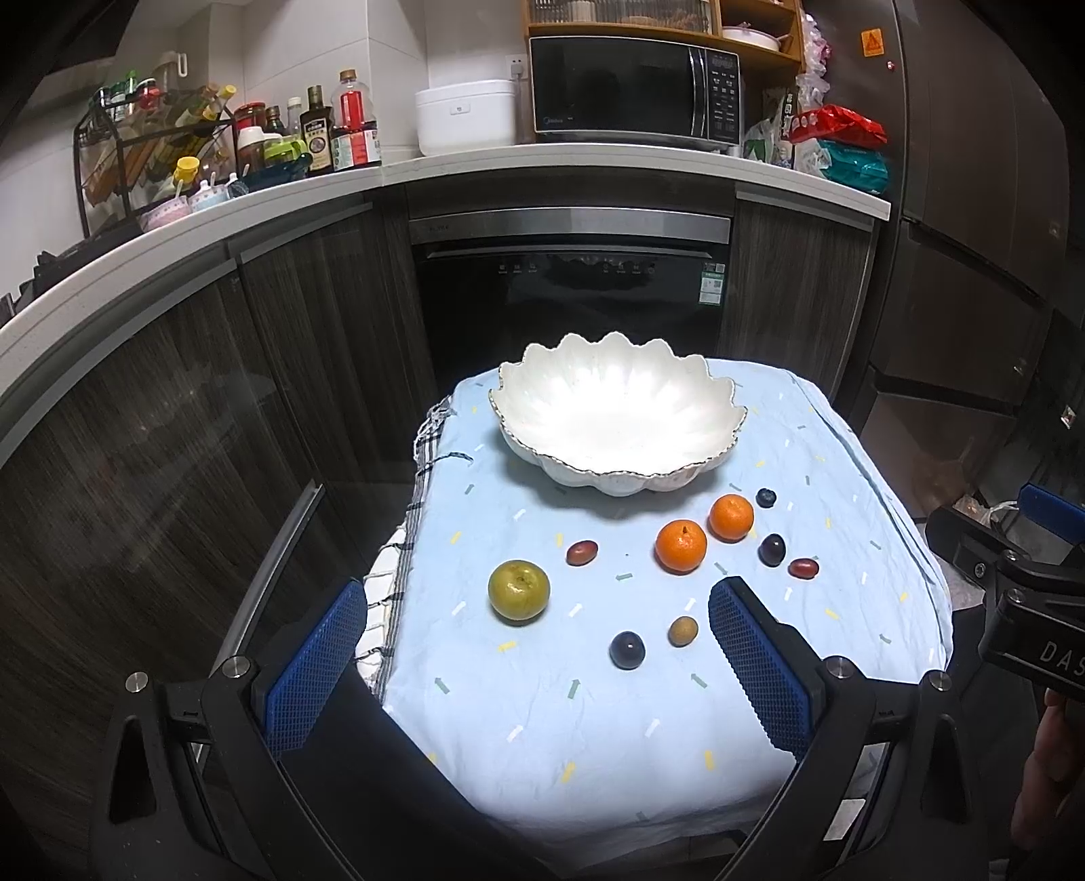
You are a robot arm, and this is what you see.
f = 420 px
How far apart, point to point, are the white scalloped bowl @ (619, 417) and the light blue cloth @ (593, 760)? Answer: Roughly 386 millimeters.
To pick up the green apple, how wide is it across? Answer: 46 millimeters
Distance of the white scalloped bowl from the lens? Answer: Looks like 508 millimeters.
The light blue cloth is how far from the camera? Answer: Somewhere near 226 millimeters.
